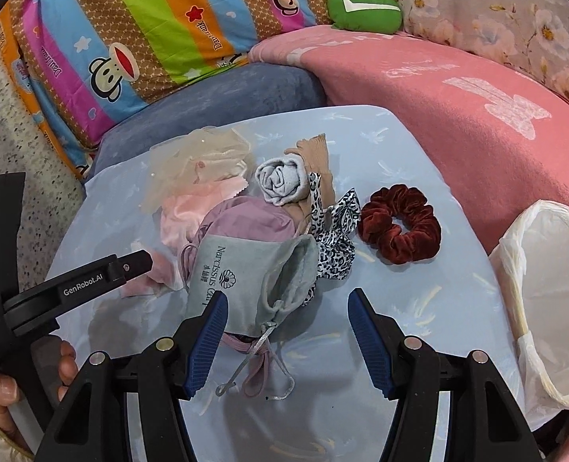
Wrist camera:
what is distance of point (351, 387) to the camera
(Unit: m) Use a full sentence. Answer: Point (351, 387) appears at a camera distance of 0.142 m.
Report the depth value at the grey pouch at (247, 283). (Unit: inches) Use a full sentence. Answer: The z-distance from the camera to the grey pouch at (247, 283) is 6.6 in.
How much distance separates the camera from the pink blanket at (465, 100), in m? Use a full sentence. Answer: The depth of the pink blanket at (465, 100) is 0.282 m.
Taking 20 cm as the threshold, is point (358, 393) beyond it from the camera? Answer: No
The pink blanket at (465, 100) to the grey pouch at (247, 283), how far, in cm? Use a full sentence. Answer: The estimated distance from the grey pouch at (247, 283) to the pink blanket at (465, 100) is 42.9 cm.
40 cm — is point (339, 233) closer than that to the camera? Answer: Yes
